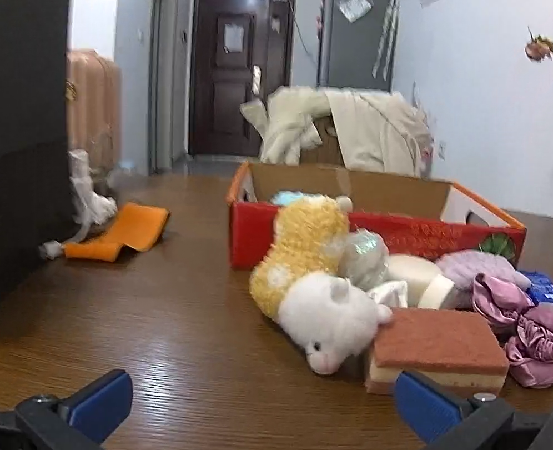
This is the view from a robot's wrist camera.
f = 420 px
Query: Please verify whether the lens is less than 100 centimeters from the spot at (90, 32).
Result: no
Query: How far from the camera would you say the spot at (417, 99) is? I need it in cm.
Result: Close to 238.7 centimeters.
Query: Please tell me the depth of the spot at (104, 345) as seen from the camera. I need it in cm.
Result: 27.7 centimeters or so.
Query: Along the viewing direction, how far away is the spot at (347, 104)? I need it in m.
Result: About 1.246 meters.
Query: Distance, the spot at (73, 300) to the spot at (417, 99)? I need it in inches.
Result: I'd say 96.8 inches.
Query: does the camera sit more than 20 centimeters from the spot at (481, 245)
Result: yes
